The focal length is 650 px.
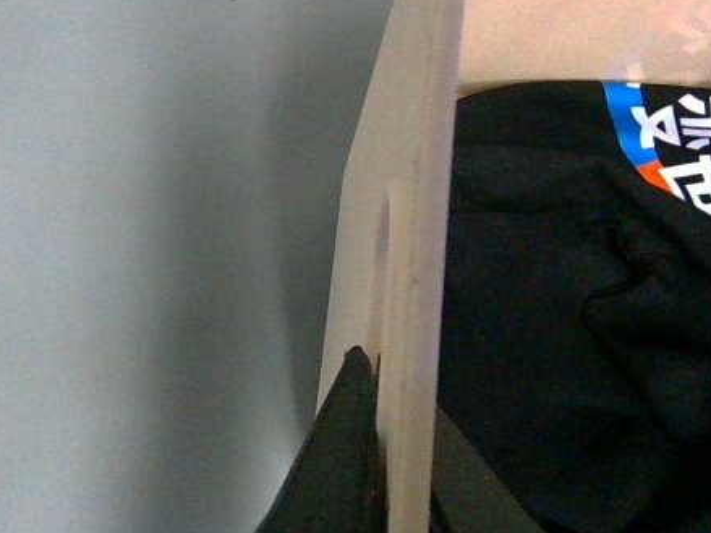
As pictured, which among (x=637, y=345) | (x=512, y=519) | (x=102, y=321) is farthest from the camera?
(x=102, y=321)

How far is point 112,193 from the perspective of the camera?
0.32m

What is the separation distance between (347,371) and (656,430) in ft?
0.71

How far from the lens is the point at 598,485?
259mm

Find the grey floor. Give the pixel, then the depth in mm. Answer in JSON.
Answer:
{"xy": [29, 256], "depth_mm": 314}

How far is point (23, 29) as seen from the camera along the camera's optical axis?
0.32m

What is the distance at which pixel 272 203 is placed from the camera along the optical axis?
0.33 metres

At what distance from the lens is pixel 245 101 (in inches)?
13.10

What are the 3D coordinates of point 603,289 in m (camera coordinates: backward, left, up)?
(-0.273, -0.101, -0.009)

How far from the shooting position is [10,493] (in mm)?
302

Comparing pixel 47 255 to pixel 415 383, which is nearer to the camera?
pixel 415 383

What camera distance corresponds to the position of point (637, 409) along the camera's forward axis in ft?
0.87

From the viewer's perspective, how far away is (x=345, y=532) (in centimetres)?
6.4

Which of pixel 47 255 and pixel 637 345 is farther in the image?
pixel 47 255

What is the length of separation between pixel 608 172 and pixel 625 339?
0.224 ft

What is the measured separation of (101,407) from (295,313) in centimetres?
10.6

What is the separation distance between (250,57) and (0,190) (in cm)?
14.6

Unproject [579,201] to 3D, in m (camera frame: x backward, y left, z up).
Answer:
(-0.277, -0.093, 0.027)
